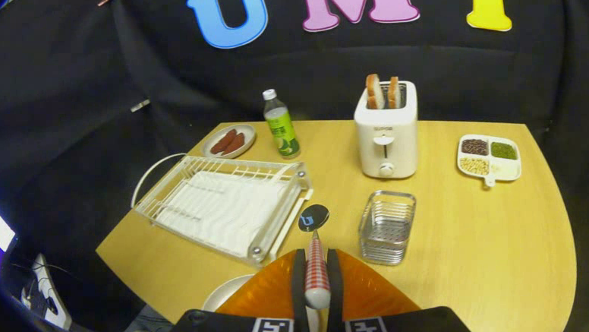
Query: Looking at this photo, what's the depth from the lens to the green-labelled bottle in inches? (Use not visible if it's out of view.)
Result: Estimated at 23.3in.
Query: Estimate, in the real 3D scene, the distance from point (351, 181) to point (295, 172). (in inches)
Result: They're about 4.9in apart.
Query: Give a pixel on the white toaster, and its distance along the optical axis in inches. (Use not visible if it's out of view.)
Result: (386, 133), 16.6in
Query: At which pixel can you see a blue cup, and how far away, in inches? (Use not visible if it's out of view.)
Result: not visible
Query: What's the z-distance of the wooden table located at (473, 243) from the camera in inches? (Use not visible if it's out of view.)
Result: The wooden table located at (473, 243) sits about 12.1in away.
